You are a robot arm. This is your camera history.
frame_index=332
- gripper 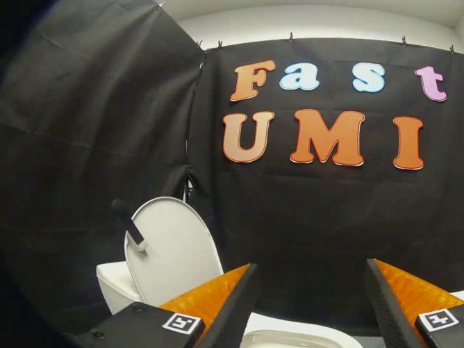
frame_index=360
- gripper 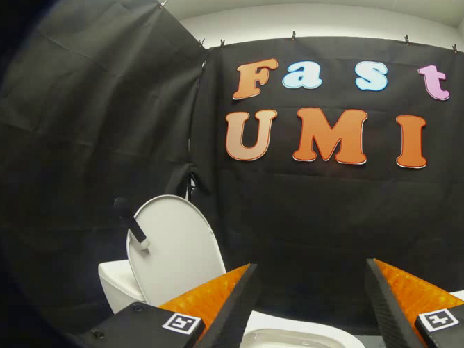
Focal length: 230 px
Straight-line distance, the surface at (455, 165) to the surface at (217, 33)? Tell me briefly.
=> About 257.2 cm.
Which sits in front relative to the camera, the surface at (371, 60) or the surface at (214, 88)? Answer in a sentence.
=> The surface at (371, 60) is closer to the camera.
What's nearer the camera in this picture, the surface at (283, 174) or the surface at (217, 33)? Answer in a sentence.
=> The surface at (283, 174) is closer.
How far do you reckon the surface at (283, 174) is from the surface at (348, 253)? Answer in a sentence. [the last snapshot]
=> That's roughly 62.3 cm.
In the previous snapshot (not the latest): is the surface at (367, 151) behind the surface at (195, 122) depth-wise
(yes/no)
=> No.
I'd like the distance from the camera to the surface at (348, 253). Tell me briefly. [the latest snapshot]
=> Roughly 102.4 cm from the viewpoint.
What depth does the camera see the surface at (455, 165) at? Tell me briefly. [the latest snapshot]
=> Around 77.8 cm.
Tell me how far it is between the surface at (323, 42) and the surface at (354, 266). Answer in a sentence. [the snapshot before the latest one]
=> It comes to 165.5 cm.
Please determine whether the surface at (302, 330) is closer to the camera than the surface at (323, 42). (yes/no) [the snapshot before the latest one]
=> Yes.
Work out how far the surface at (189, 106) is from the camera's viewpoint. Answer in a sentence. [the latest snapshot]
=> It's about 156.0 cm away.
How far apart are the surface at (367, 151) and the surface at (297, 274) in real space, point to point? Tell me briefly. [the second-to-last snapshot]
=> Approximately 89.1 cm.
